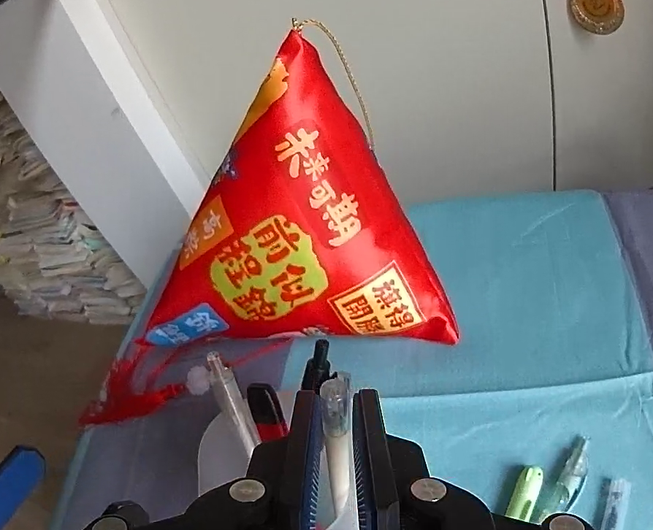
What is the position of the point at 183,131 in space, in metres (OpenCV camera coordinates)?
(-0.217, -0.205, 0.642)

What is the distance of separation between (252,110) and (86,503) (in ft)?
1.01

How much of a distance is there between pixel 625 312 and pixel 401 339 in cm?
15.7

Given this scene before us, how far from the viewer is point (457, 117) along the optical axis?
1.740 feet

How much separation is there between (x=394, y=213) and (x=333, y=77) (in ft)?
1.08

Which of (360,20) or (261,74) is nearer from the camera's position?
(360,20)

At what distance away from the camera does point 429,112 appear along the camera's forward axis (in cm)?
53.5

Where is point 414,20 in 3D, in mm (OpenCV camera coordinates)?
(97, -278, 449)

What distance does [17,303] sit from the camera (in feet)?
4.62

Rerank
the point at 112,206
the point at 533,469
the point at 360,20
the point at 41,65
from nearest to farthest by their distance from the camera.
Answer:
the point at 533,469, the point at 360,20, the point at 41,65, the point at 112,206

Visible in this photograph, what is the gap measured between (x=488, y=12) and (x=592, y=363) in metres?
0.39

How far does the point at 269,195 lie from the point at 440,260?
15.7 cm

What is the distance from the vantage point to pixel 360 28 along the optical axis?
471mm

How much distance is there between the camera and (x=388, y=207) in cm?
26.4

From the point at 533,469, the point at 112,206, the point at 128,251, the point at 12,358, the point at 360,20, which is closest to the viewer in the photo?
the point at 533,469

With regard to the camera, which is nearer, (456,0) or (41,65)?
(456,0)

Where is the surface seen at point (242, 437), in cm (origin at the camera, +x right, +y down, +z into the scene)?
(-3.6, 7.4, 18.2)

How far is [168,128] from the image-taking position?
0.63 meters

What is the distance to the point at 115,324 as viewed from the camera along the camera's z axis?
1.26 meters

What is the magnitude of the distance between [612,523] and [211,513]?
21.7 cm

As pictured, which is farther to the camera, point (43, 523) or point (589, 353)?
point (43, 523)

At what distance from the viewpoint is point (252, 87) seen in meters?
0.56

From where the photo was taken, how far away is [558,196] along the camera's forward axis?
1.128 ft
